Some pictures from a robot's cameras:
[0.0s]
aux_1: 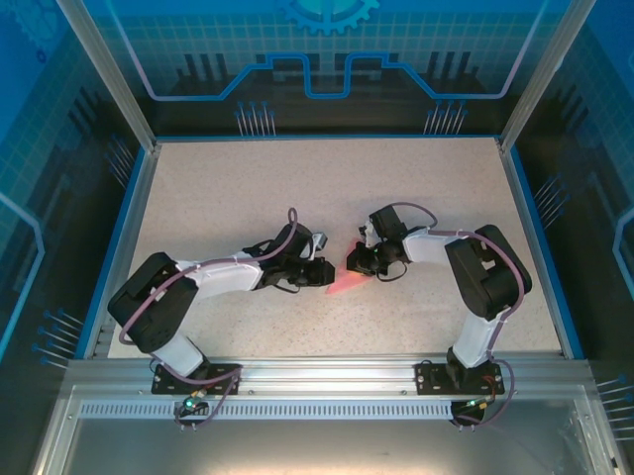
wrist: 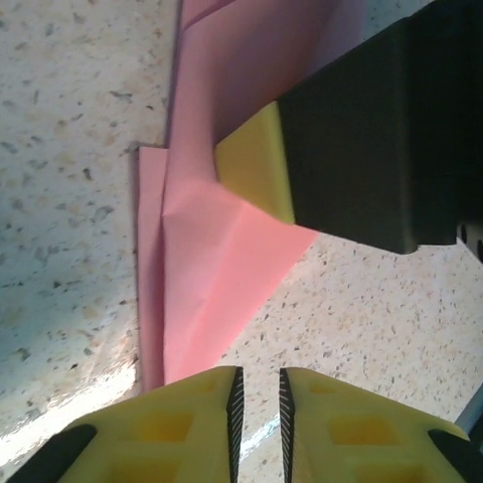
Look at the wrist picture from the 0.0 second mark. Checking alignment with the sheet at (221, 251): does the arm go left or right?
Left

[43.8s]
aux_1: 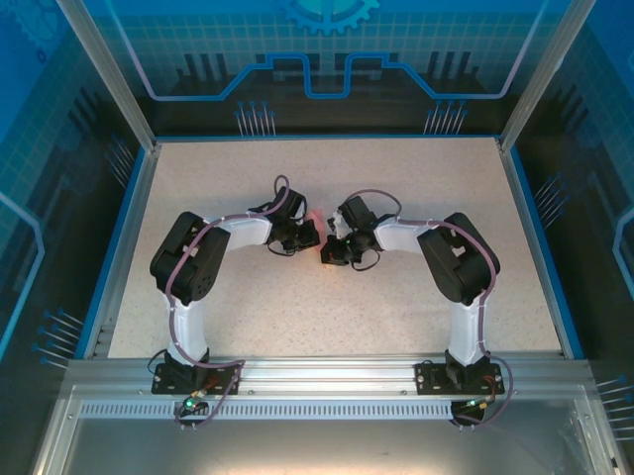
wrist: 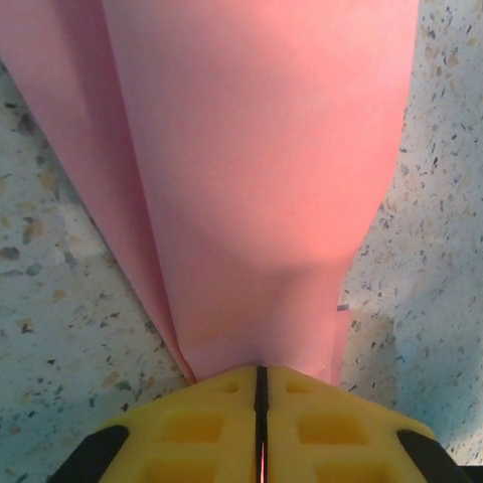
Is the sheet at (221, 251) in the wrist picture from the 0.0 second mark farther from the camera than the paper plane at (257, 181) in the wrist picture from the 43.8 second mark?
Yes

